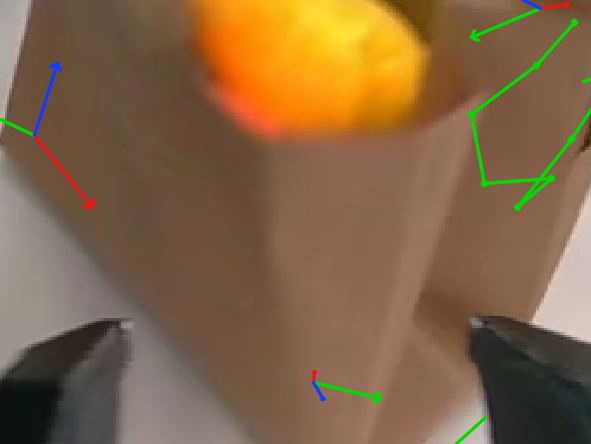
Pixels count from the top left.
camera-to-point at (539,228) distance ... 8.5 inches
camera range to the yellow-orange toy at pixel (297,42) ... 8.6 inches
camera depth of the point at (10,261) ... 12.9 inches
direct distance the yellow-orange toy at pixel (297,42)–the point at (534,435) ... 5.9 inches
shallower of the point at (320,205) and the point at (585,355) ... the point at (585,355)
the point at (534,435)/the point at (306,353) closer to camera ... the point at (534,435)
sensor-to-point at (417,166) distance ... 6.8 inches
